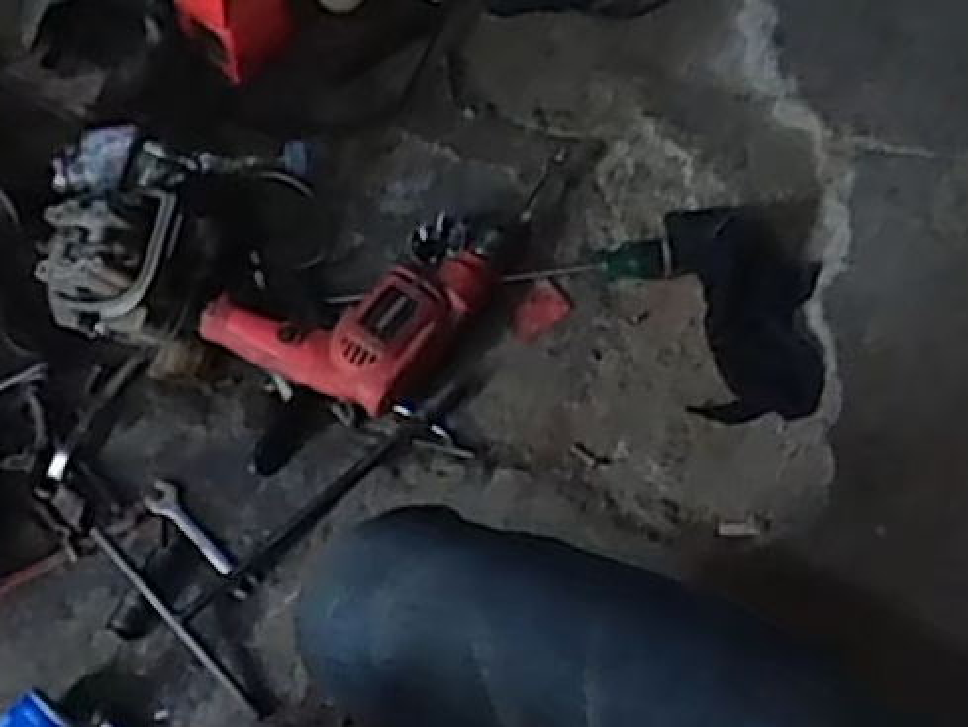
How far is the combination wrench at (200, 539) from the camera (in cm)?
93.7
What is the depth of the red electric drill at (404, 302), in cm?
101.4
